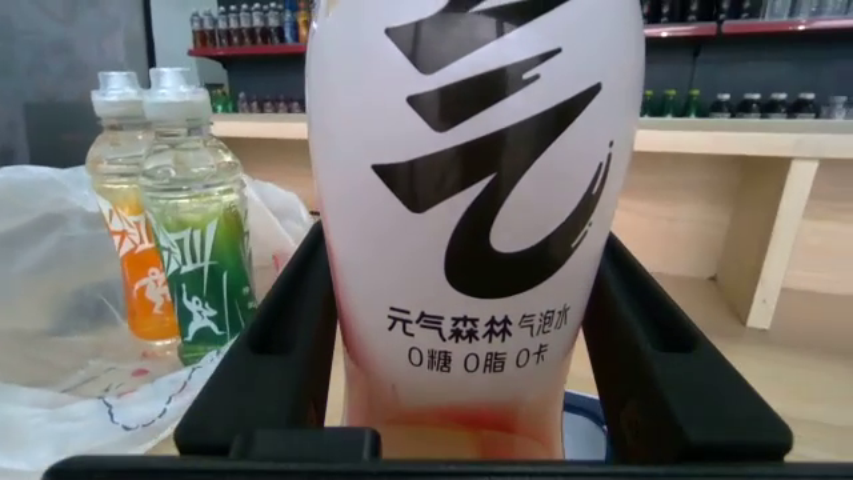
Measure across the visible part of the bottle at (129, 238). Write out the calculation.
Actual size: about 21.2 cm
Edges: (107, 73), (144, 341)
Size in the image = sqrt((144 - 107)^2 + (341 - 73)^2) = 271 px
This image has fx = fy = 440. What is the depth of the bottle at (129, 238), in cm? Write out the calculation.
Depth = focal length * actual size / size in the image = 440 * 21.2 / 271 = 34.4 cm
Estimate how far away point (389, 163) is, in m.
0.068
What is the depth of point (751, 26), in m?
1.401
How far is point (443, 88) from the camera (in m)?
0.062
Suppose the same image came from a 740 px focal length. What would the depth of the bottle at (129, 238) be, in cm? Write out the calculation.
Depth = focal length * actual size / size in the image = 740 * 21.2 / 271 = 57.9 cm
